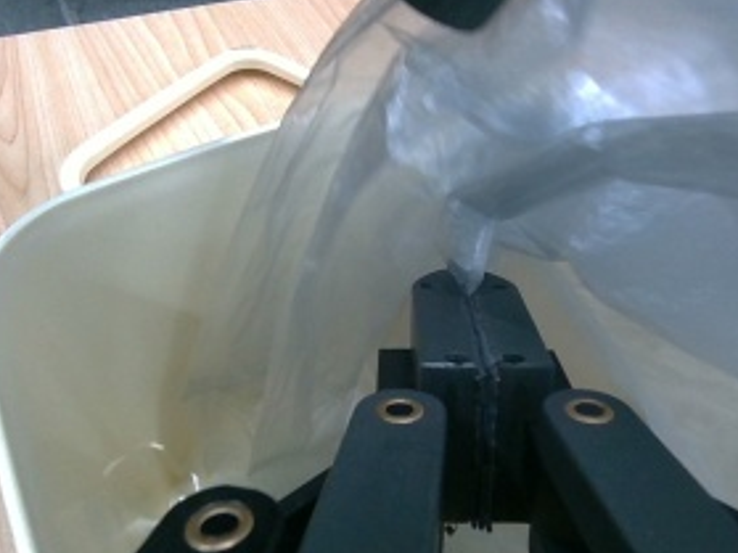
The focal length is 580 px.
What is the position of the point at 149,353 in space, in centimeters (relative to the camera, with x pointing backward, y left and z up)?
(-17.0, 6.3, -2.2)

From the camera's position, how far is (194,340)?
179 mm

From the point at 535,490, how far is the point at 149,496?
0.590ft

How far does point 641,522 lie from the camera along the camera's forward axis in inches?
1.99

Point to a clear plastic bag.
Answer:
(667, 162)

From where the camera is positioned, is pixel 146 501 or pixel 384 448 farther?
pixel 146 501

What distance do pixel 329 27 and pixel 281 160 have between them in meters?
0.312

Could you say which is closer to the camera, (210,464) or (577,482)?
(577,482)

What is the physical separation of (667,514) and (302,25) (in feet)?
1.392

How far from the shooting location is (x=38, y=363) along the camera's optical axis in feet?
0.427

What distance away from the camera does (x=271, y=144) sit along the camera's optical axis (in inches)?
5.62

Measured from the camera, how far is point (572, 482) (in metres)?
0.060

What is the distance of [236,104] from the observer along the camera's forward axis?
1.180ft

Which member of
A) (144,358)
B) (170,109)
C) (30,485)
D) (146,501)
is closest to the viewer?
(30,485)

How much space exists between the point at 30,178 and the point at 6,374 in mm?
243

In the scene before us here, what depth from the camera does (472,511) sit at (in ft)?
0.261

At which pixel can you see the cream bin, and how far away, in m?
(88,361), 0.152 m

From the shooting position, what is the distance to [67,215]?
0.404ft

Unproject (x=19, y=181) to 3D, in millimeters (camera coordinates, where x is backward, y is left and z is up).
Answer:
(-311, 181, 50)
